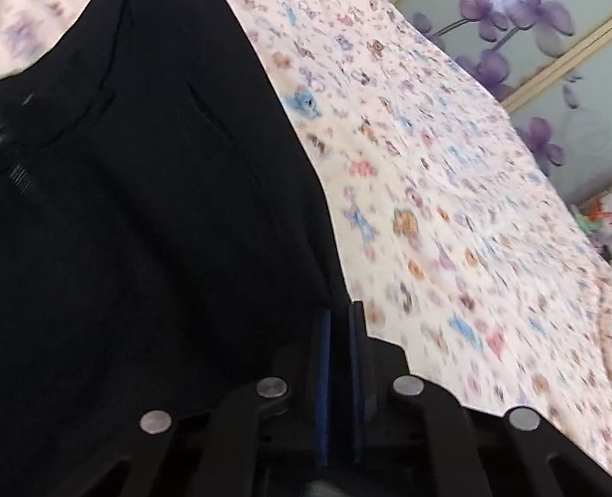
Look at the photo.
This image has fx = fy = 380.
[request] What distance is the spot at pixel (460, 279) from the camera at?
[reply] 41 centimetres.
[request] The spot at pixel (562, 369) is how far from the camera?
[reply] 53 centimetres.
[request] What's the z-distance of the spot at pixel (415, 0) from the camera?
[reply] 160 centimetres.
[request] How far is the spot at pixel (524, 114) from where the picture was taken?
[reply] 171 centimetres.
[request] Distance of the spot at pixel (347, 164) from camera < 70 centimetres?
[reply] Yep.
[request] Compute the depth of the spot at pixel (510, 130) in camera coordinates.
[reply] 95 centimetres.
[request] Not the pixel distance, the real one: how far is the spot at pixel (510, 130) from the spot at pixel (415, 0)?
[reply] 116 centimetres.
